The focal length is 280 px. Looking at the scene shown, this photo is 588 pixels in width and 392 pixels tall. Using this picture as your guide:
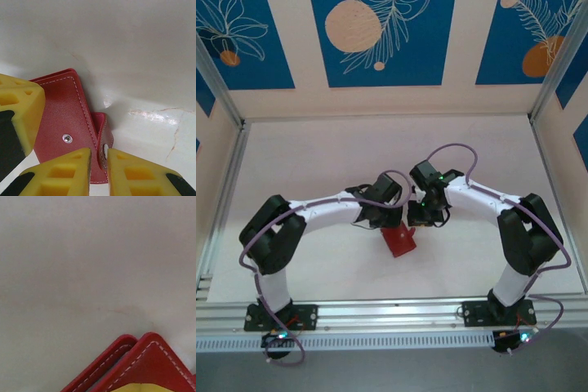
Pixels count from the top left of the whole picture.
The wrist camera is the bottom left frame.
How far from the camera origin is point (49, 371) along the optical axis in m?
0.115

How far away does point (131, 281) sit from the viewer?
0.118 meters

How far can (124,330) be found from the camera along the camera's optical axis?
0.393ft

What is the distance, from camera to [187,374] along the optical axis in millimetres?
111

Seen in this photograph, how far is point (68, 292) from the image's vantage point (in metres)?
0.112

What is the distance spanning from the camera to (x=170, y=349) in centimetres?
10.8

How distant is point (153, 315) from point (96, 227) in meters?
0.045

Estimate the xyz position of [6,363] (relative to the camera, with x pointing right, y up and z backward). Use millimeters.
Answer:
(-34, -27, -111)

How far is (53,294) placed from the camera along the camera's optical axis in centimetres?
11.1

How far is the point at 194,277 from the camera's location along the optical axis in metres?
0.124

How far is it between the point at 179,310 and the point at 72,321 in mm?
49

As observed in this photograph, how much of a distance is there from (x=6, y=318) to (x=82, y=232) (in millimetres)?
43

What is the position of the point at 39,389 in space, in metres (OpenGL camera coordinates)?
(-0.023, -0.038, -0.115)

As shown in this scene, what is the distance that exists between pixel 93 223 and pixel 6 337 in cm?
5.5

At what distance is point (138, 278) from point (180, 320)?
29 millimetres

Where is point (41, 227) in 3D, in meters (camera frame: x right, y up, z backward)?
(-0.021, 0.025, -0.106)

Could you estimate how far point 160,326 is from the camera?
0.406 ft

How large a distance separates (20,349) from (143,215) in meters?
0.073
